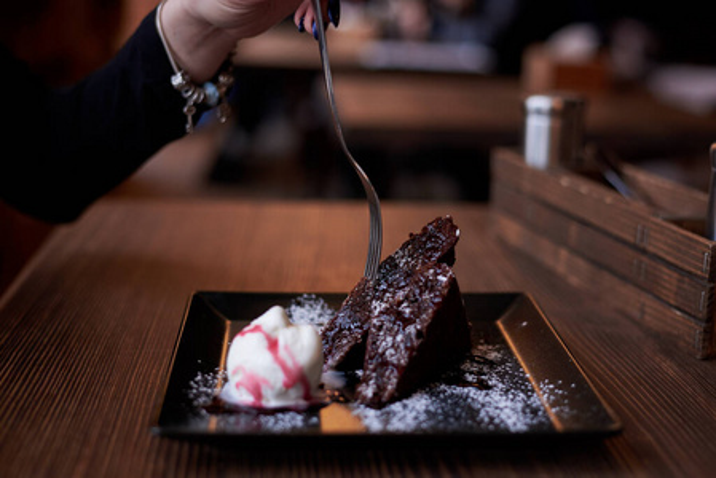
[request] How far away from the viewer does the salt shaker at 554,129 sit?
A) 3325 mm
B) 789 mm
C) 1275 mm
D) 2059 mm
[reply] B) 789 mm
[request] Tell which is farther away: the vanilla ice cream scoop at 275,364 or the wooden crate at 616,242.
A) the wooden crate
B) the vanilla ice cream scoop
[reply] A) the wooden crate
[request] How far would I have to move to get from the salt shaker at 554,129 to the black square plate at 444,410 in a straight line?
A) 170 mm
B) 334 mm
[reply] B) 334 mm
[request] In the actual world, the chocolate cake slice at 373,292 is how far from the metal shaker lid at 554,104?
A) 274 mm
B) 581 mm
[reply] A) 274 mm
[request] If you measured from the camera, would the black square plate at 444,410 or the metal shaker lid at 554,104 be closer?
A) the black square plate
B) the metal shaker lid
[reply] A) the black square plate
[request] Using depth, how far is the vanilla ice cream scoop at 275,364 from the wooden crate at 616,242?
A) 123 mm
B) 257 mm
C) 537 mm
D) 59 mm
[reply] B) 257 mm
[request] Straight-line distance, the spot at 696,324 to the spot at 675,263?
A) 17 mm
B) 35 mm
C) 74 mm
[reply] B) 35 mm
